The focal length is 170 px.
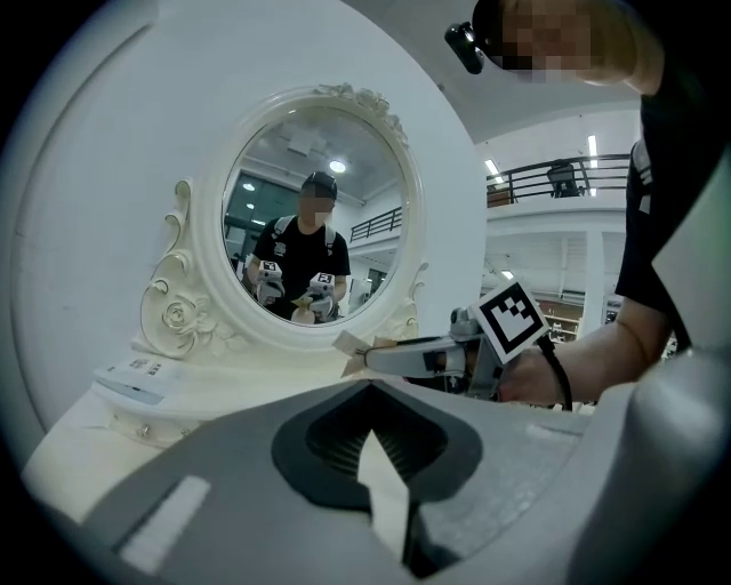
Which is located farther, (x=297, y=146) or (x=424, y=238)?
(x=424, y=238)

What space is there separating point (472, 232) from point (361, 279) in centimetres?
67.1

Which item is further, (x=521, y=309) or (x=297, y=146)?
(x=297, y=146)

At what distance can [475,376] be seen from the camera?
0.131 m

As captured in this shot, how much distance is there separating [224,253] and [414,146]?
1.963ft

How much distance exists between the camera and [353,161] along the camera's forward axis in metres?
0.387

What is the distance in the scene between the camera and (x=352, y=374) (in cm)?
21.4

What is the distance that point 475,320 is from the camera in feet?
0.538

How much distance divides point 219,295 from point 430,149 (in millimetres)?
753

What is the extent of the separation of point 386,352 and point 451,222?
24.91 inches

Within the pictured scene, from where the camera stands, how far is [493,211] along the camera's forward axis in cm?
224.9

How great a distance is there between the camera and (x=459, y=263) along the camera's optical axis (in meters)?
0.677

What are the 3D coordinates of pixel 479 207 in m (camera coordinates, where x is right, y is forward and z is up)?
(0.623, 0.800, 0.482)

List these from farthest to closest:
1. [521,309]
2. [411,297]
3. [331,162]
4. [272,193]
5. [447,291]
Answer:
[447,291]
[411,297]
[331,162]
[272,193]
[521,309]

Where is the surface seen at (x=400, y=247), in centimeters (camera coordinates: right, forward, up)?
(9.8, 48.7, 13.6)

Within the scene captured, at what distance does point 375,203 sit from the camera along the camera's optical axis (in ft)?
1.436

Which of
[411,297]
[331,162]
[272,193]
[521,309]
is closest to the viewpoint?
[521,309]

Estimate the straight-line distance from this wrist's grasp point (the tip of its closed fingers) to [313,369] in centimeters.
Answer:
29.4

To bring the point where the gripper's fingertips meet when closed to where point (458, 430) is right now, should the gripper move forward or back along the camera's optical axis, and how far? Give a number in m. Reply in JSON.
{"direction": "back", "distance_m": 0.062}

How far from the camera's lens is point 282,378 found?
30.3cm

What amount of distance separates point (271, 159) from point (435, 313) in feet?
2.144

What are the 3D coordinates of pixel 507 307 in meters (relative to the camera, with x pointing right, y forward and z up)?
(0.129, 0.132, -0.013)

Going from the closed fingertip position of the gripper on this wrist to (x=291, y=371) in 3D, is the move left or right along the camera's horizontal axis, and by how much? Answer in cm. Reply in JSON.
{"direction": "left", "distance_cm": 16.3}

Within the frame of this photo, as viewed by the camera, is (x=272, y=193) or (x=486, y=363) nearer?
(x=486, y=363)

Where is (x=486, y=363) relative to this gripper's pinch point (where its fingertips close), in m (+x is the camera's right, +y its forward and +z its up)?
(0.098, 0.020, -0.009)

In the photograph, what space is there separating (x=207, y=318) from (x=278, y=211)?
0.809 ft

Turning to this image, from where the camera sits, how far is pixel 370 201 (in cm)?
43.0
